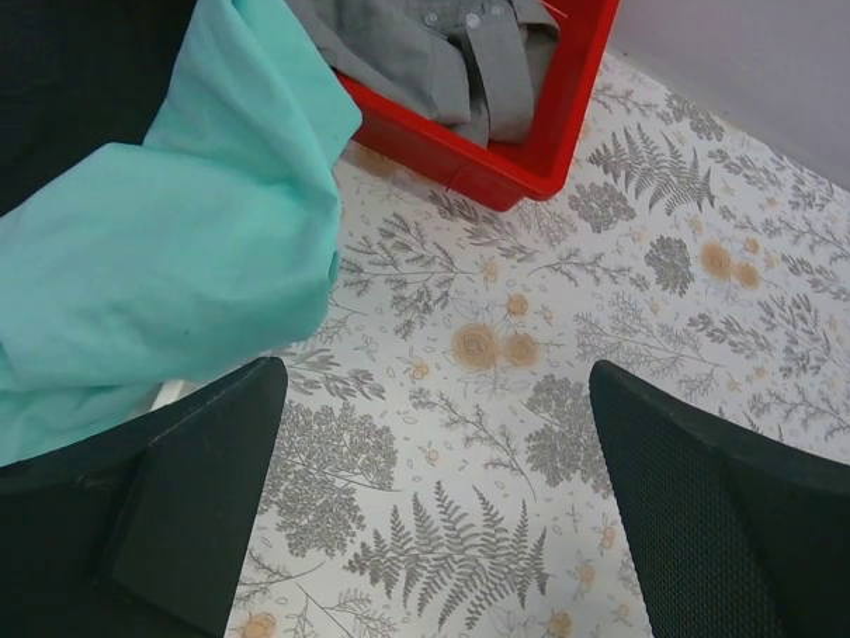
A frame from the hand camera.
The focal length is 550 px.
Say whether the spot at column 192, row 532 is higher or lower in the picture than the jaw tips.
Lower.
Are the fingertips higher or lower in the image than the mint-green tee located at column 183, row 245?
Lower.
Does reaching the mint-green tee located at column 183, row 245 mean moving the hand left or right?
Left.
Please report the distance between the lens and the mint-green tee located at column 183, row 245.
Approximately 282 mm.
